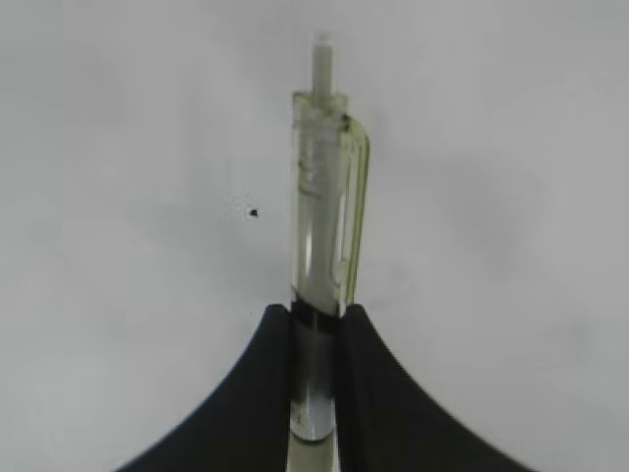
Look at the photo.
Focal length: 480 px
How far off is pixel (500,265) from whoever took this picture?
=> Approximately 19.6 centimetres.
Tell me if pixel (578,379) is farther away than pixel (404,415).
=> Yes.
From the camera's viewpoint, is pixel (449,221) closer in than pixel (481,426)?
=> Yes.
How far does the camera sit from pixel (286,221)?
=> Maybe 18.8 centimetres.
